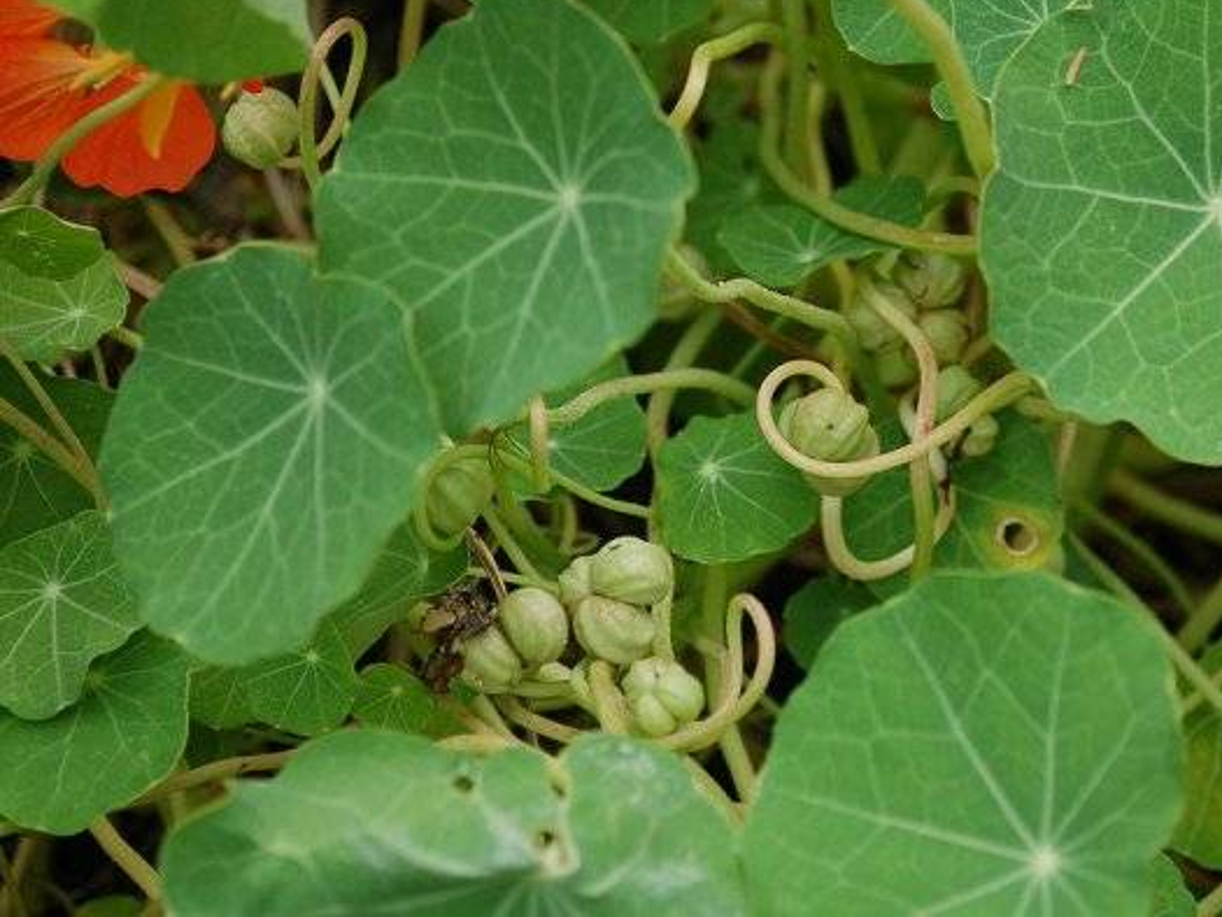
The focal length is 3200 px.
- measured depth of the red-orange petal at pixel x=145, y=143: 0.41 metres
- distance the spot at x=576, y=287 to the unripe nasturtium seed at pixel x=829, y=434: 0.06 metres
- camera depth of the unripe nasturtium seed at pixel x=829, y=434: 0.41 metres
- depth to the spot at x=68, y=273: 0.43 metres
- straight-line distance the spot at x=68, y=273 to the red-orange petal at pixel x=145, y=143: 0.03 metres
